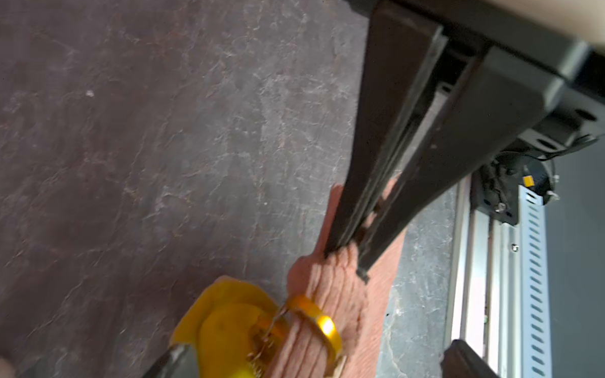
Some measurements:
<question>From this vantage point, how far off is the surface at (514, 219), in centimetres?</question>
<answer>44.2 cm</answer>
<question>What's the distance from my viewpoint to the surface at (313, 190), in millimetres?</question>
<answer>380 mm</answer>
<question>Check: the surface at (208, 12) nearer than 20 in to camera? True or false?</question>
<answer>true</answer>
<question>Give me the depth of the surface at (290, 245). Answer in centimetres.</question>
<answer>34.8 cm</answer>
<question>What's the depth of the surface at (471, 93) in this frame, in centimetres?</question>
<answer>8.6 cm</answer>
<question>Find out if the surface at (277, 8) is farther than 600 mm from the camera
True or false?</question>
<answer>false</answer>
